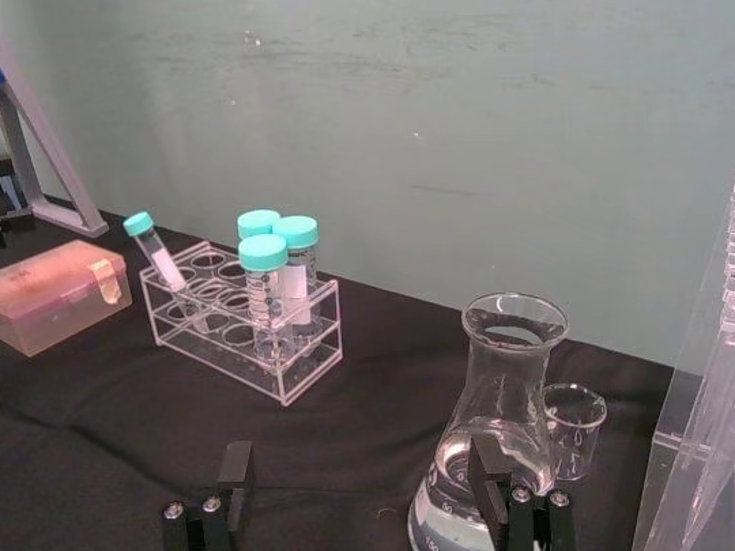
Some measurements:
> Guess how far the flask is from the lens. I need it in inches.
9.5 in.
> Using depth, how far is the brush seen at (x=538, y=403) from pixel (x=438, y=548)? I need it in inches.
No brush visible.
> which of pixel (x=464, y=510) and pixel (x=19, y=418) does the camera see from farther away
Pixel (x=19, y=418).
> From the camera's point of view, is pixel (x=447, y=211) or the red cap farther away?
No red cap in this image.
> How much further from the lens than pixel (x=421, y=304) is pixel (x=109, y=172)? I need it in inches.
32.4 in.
